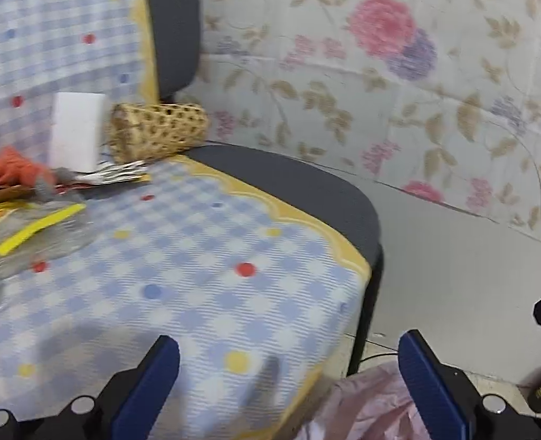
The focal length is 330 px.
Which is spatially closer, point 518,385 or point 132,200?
point 132,200

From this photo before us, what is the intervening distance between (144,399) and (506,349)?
2.700 ft

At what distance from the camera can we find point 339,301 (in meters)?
0.247

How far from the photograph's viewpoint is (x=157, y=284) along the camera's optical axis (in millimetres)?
224

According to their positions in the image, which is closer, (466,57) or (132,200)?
(132,200)

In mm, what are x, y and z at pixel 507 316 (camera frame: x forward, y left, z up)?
(550, -518, -197)

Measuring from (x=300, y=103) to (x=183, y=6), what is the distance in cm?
27.1

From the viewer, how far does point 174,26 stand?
0.435 meters

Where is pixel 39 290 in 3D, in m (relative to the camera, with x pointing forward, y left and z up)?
(0.198, 0.177, -0.048)

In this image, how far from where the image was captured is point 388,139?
521 mm

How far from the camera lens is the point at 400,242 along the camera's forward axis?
59.6 centimetres

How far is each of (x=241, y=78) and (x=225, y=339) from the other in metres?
0.520

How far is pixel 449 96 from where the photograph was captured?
0.442 metres

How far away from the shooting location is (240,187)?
1.191 feet

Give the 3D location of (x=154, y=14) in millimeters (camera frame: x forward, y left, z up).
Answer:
(405, 179, 319)

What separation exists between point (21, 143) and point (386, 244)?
644 millimetres

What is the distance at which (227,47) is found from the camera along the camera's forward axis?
0.562 meters

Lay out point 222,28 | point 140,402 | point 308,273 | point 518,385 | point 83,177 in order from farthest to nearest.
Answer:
point 518,385 → point 222,28 → point 83,177 → point 308,273 → point 140,402

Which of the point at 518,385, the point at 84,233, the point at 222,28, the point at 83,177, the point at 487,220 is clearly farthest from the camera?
the point at 518,385

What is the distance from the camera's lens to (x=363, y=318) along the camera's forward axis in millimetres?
416

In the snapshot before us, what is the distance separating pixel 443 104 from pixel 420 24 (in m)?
0.139

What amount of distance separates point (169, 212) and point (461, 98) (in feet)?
1.523

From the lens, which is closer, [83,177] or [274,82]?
[83,177]
